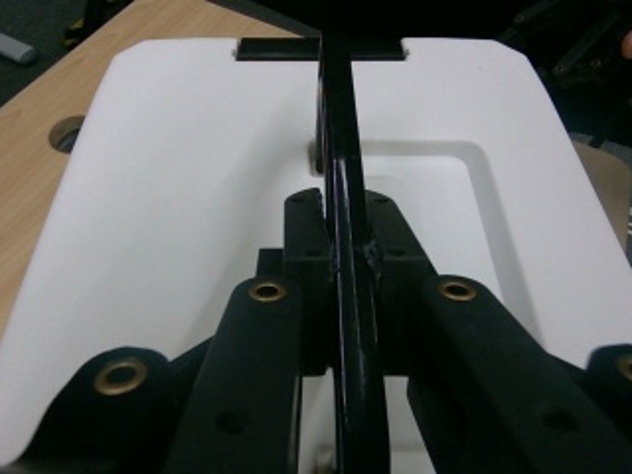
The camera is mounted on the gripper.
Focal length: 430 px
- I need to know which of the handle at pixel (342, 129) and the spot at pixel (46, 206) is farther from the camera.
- Looks like the spot at pixel (46, 206).
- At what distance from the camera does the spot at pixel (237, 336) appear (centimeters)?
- The depth is 6.6 centimeters.
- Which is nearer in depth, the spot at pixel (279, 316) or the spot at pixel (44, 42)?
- The spot at pixel (279, 316) is in front.
